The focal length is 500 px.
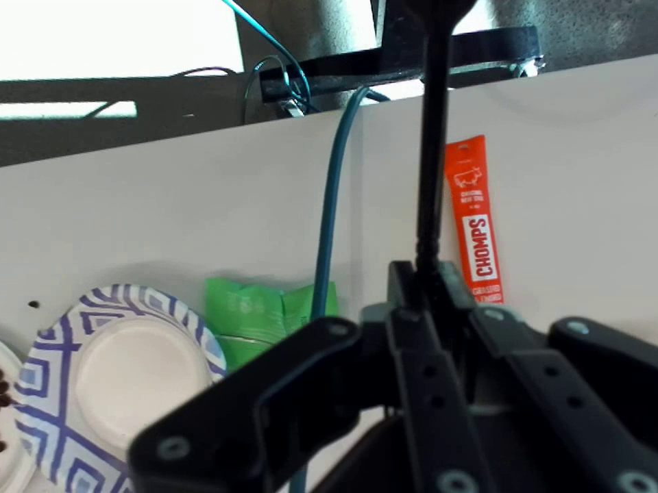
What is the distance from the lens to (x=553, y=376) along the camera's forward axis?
9.6cm

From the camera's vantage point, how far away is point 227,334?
360 millimetres

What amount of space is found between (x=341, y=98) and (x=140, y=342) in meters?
0.95

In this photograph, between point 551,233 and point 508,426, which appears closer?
point 508,426

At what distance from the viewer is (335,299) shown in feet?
1.14

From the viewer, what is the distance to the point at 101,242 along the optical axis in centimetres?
37.7

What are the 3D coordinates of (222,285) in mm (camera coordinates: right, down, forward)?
(-76, 28, 357)

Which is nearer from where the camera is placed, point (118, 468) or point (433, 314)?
point (118, 468)

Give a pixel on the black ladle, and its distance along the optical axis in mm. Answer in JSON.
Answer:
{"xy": [433, 136], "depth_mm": 141}

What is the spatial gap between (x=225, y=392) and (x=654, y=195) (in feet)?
1.19

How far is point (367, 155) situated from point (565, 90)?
0.490 ft

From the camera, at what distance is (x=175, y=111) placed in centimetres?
127.5

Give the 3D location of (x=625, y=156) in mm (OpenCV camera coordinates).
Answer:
(210, -64, 357)

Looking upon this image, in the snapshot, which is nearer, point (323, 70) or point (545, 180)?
point (545, 180)

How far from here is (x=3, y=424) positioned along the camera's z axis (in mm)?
376

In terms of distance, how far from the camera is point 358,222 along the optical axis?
368 mm

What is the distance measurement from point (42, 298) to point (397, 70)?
93.7 cm

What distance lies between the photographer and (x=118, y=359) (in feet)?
1.22
